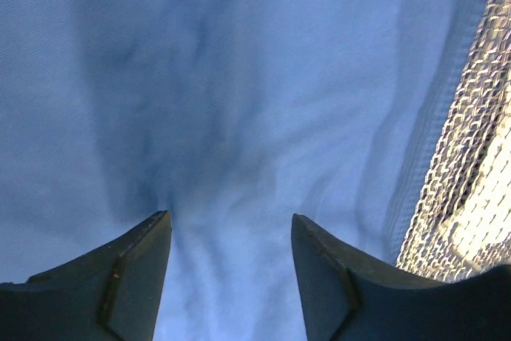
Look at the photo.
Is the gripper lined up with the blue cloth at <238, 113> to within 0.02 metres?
No.
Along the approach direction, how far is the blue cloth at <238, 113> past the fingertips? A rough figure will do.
Approximately 3 centimetres.
